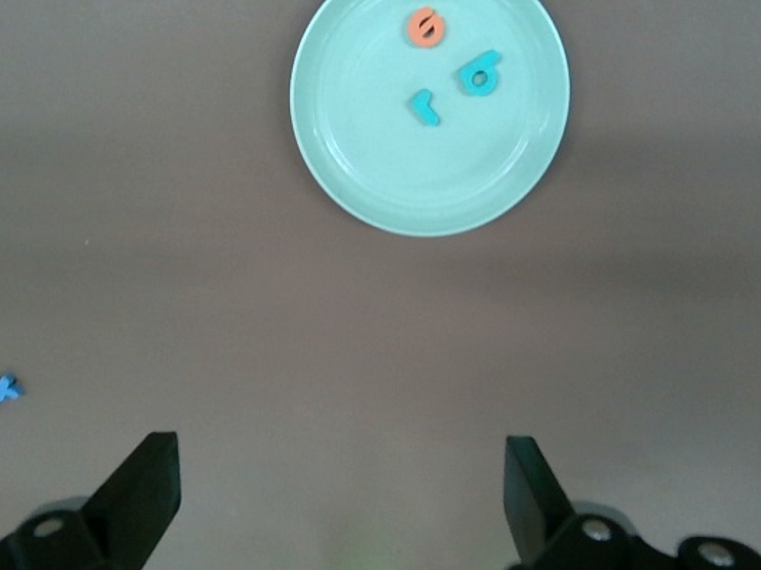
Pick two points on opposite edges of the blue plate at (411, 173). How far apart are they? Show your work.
Actual size ≈ 19.7 cm
Edges: (290, 93), (569, 93)
Size in pixels = 569 − 290 = 279 px
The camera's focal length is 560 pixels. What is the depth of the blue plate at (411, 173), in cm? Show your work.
Distance from the camera = focal length × actual size ÷ size in pixels = 560 × 19.7 ÷ 279 = 39.5 cm
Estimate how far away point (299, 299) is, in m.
0.482
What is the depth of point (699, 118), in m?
0.413
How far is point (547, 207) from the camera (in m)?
0.443
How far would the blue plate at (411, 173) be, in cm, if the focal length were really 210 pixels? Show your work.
Distance from the camera = focal length × actual size ÷ size in pixels = 210 × 19.7 ÷ 279 = 14.8 cm
